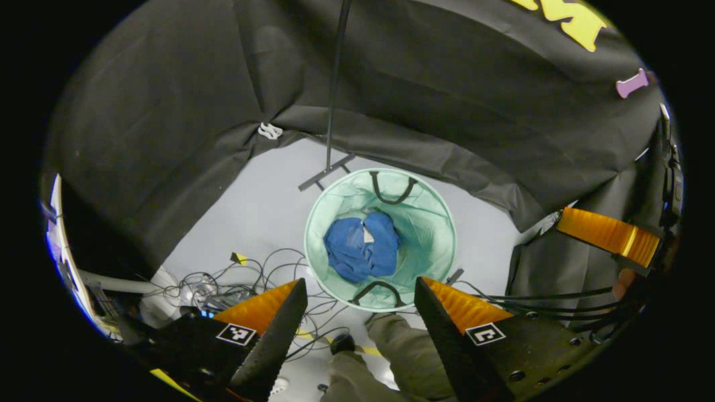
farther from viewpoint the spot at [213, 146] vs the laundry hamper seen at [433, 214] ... spot at [213, 146]
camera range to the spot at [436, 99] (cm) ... 64.3
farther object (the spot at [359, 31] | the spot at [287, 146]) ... spot at [287, 146]
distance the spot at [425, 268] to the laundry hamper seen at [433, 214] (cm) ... 15.2
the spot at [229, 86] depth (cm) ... 55.8
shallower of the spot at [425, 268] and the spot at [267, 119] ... spot at [425, 268]
